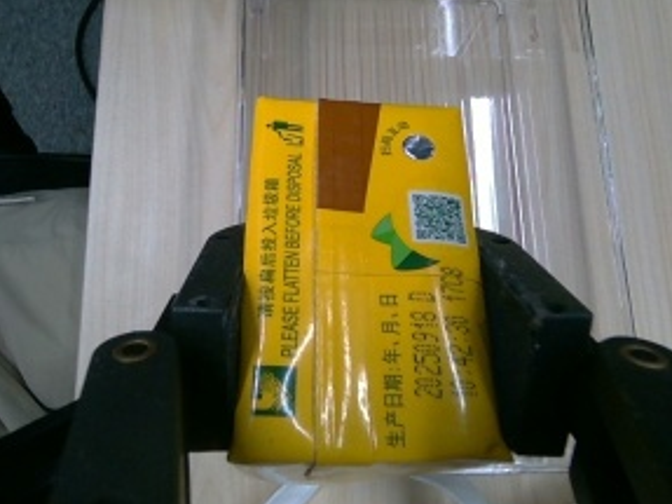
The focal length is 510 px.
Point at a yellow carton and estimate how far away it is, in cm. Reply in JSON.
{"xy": [366, 392], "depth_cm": 6.7}
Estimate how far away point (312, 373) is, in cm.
6.7
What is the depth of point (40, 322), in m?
0.346
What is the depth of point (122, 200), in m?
0.276
